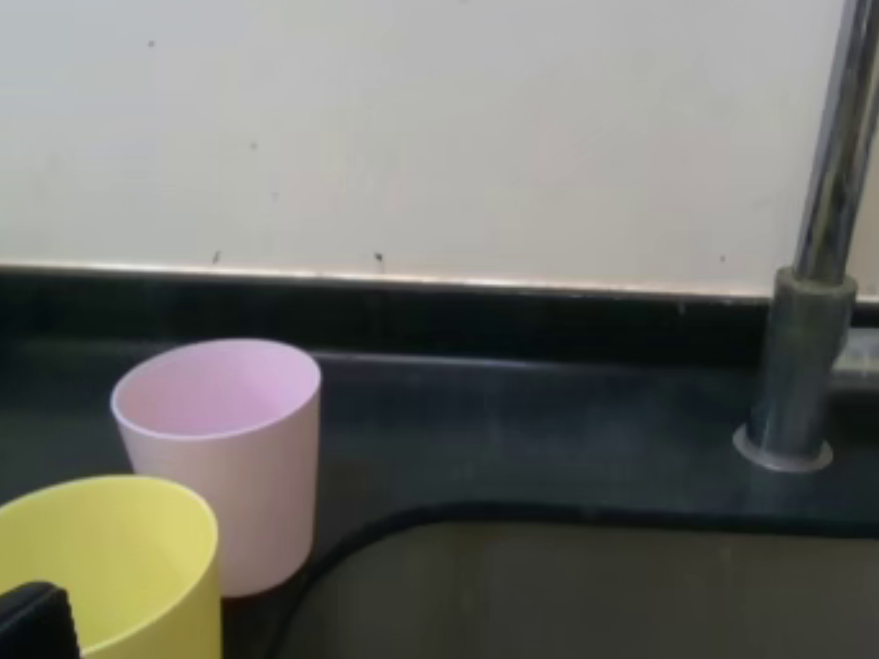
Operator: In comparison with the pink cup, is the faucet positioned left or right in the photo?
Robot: Right
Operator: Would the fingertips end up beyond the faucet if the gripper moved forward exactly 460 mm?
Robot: Yes
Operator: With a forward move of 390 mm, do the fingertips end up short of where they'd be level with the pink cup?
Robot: No
